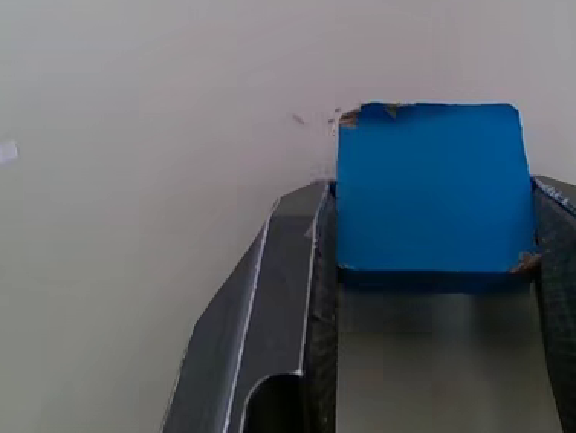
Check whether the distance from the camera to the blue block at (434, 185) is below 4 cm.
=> no
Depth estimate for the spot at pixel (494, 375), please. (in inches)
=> Around 3.4 in.
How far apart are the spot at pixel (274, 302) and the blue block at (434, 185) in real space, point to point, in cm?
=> My estimate is 3.8 cm.
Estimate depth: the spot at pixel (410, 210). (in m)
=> It's roughly 0.093 m from the lens.
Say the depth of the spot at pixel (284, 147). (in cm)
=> Somewhere near 10.7 cm.
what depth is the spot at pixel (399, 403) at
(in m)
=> About 0.086 m.
